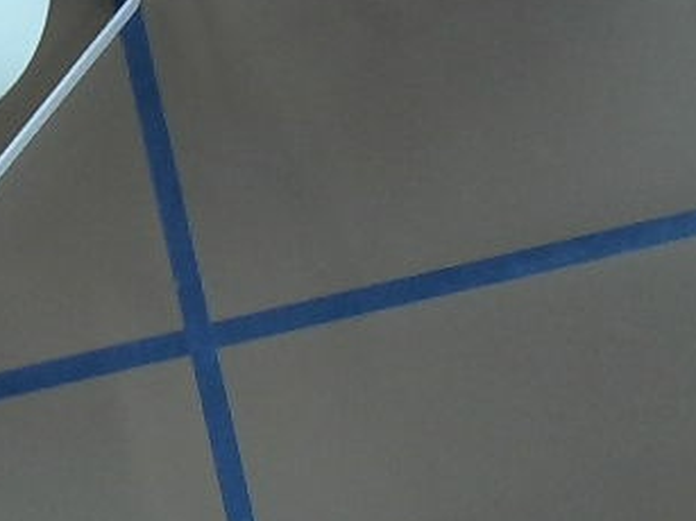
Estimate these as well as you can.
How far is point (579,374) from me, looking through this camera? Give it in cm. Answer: 40.0 centimetres
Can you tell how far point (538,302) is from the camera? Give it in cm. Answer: 39.8 centimetres
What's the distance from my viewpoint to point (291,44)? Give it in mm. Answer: 390 millimetres
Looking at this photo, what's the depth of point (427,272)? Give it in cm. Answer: 39.4 centimetres
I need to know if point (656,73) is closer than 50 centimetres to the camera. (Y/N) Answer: Y
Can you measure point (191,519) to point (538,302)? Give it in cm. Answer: 15.0 centimetres
